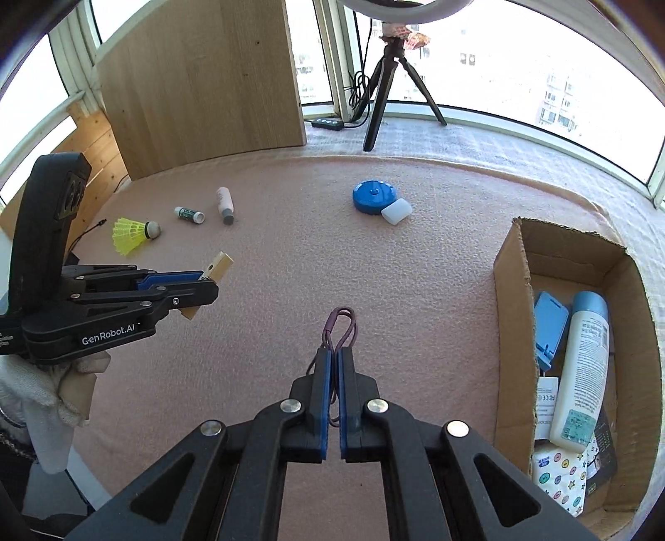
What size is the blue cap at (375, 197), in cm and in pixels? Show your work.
Actual size: about 5.0 cm
Endpoints: (352, 197), (397, 197)
Size in the image = 397 - 352 = 45 px
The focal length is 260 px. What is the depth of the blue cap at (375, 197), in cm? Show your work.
Distance from the camera = focal length * actual size / size in the image = 260 * 5.0 / 45 = 28.9 cm
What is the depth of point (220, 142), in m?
0.409
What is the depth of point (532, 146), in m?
0.336
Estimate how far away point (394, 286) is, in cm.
22.1
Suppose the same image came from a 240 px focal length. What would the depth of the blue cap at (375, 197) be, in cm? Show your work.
Distance from the camera = focal length * actual size / size in the image = 240 * 5.0 / 45 = 26.7 cm
